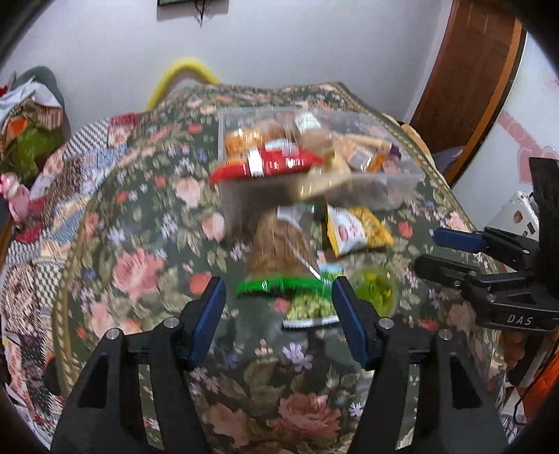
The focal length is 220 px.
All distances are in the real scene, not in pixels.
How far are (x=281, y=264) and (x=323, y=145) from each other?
125 millimetres

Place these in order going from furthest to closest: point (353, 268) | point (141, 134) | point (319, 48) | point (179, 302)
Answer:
point (319, 48) → point (141, 134) → point (353, 268) → point (179, 302)

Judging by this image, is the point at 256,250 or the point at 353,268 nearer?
the point at 256,250

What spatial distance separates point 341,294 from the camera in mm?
99

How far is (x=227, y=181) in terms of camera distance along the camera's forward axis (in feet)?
0.527

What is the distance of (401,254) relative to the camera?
230mm

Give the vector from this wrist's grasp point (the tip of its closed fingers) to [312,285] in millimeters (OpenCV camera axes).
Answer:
(26, 13, 35)

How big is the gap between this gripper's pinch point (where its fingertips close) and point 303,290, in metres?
0.049

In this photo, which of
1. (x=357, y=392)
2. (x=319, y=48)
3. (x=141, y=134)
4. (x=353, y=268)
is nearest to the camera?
(x=357, y=392)

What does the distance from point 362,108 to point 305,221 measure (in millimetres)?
493

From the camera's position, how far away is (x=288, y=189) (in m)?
0.200

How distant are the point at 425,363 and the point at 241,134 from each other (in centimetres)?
27.1

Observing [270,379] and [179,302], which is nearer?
[270,379]

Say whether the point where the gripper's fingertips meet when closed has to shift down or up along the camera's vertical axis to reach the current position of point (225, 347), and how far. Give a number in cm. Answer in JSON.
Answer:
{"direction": "down", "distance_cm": 7.3}

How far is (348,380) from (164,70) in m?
1.496

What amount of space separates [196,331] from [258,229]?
13.0cm

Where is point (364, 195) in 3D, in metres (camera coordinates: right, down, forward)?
(0.100, -0.036, 0.239)

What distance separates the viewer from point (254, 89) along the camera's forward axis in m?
0.640

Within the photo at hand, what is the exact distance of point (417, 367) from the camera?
135mm

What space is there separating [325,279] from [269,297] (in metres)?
0.055

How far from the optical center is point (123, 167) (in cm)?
27.5

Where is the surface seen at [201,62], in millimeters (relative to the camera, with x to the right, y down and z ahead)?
(-476, -983, 952)

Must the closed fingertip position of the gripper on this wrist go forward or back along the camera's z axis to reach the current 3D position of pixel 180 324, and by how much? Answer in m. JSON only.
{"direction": "back", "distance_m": 0.059}

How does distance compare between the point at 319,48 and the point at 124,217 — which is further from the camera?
the point at 319,48

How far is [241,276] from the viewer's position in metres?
0.209

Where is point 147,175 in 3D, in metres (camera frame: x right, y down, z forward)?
(-0.192, -0.072, 0.261)

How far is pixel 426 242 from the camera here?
0.246 meters
